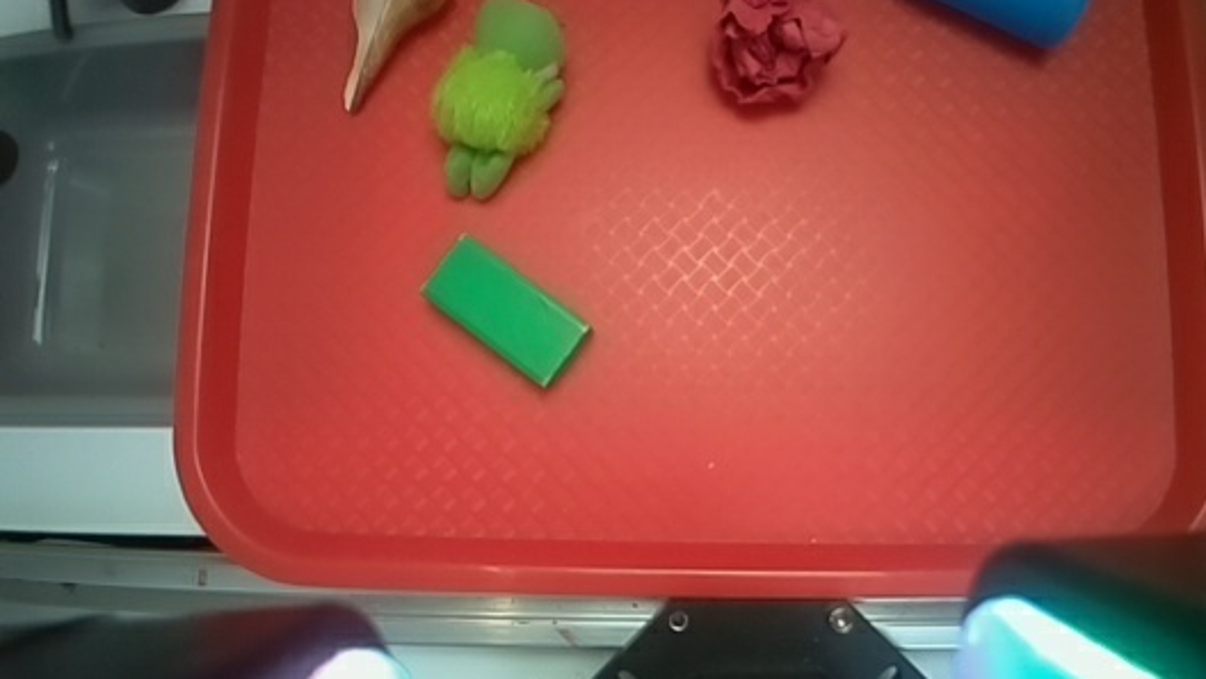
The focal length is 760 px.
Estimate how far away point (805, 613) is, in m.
0.27
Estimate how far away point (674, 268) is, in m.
0.30
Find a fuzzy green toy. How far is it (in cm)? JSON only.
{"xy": [501, 99], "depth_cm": 28.3}
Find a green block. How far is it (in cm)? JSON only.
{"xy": [505, 312], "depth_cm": 29.2}
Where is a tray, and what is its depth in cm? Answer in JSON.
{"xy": [917, 398], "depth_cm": 29.8}
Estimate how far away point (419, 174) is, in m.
0.31
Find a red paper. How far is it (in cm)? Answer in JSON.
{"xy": [775, 37], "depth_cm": 29.0}
